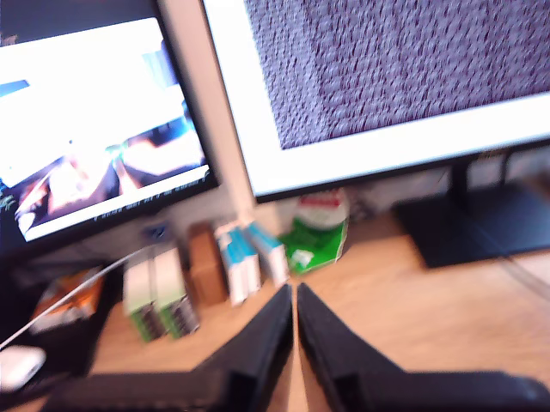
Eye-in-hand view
Operator: is point (428, 248) closer than 90 centimeters to the camera
Robot: Yes
Operator: For this image, is the camera closer to point (455, 216) or not, when compared with point (336, 389)?
Robot: No
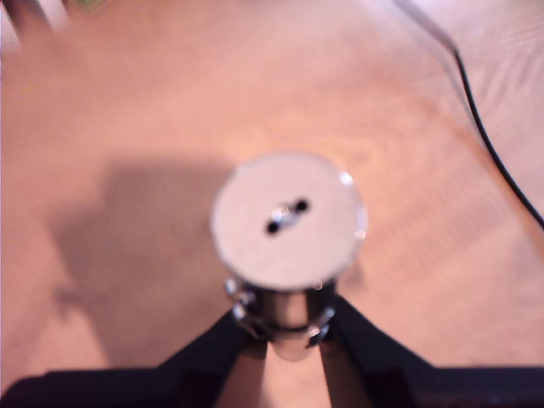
Operator: is point (418, 189) closer than 22 centimeters to the camera
Robot: No
Operator: For this image, is the camera closer to point (444, 240) or not, when compared with point (270, 14)?
Robot: Yes
